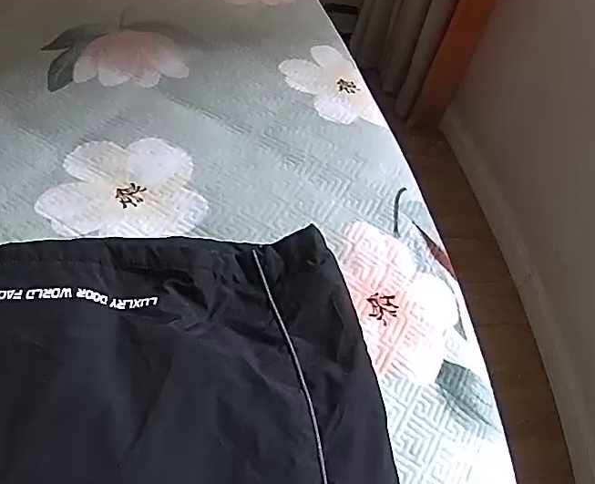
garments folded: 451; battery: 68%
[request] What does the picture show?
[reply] A black garment with white lettering and a thin pale stripe lies on a bed with a pale green floral cover, beside a wooden floor and a light wall.
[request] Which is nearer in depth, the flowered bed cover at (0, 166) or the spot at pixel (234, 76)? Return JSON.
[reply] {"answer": "flowered bed cover at (0, 166)"}
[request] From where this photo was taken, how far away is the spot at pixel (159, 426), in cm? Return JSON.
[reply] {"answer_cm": 41.3}
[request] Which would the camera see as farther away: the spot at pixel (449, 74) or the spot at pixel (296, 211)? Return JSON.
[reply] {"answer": "spot at pixel (449, 74)"}
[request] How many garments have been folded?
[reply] 451 garments
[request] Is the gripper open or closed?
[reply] No gripper is visible
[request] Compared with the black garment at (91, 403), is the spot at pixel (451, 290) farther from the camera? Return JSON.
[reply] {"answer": true}
